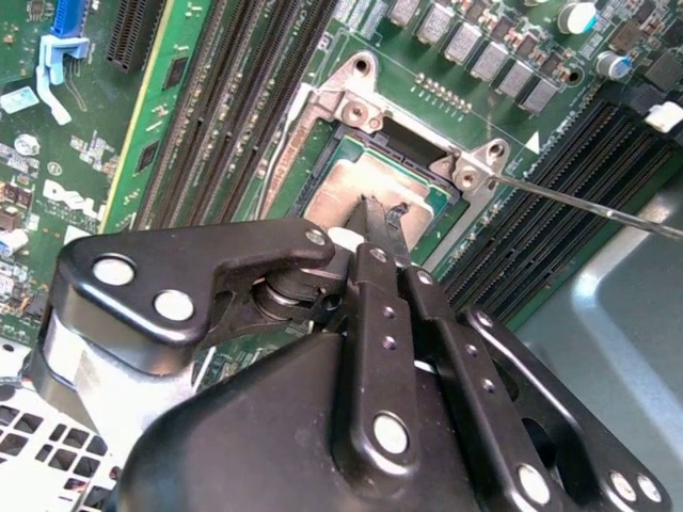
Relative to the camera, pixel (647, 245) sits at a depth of 16 cm.
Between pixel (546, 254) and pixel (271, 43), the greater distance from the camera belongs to pixel (546, 254).
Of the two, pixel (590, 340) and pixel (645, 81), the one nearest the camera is pixel (645, 81).
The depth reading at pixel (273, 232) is 10 cm.
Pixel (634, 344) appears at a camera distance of 15 cm.
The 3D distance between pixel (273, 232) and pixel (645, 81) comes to 13 cm.
